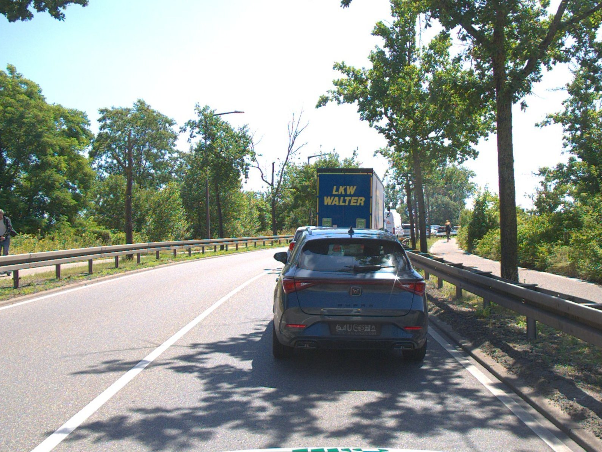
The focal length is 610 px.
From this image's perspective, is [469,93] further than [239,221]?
No

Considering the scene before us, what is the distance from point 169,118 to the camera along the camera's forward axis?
2334 inches

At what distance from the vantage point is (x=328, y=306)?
588cm

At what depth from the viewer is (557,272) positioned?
1601 cm

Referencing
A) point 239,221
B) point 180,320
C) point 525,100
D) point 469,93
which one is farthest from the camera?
point 239,221

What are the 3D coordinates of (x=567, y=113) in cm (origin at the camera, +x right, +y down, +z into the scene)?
(878, -351, 1986)

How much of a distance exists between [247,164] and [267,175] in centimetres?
965

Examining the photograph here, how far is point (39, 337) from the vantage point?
26.6 ft

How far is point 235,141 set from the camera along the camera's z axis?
35165 millimetres

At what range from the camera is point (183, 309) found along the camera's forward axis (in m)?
10.7

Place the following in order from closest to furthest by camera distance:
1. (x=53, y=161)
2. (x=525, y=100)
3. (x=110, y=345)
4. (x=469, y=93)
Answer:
(x=110, y=345) < (x=525, y=100) < (x=469, y=93) < (x=53, y=161)

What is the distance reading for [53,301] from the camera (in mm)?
11686

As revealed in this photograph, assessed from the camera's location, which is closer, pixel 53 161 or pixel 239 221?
pixel 53 161

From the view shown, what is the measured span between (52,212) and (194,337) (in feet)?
105

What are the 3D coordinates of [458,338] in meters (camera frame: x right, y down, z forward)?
(2.08, 1.40, 7.99)

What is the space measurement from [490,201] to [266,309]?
93.1 ft

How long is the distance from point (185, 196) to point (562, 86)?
32896mm

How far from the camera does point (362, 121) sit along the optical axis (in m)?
22.6

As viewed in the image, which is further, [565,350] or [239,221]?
[239,221]

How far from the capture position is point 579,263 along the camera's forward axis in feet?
48.4

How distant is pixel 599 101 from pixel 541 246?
20.3 feet

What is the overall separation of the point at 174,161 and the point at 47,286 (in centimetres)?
4736

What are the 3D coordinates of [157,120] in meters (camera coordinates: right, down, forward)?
(-13.73, -9.65, 58.37)
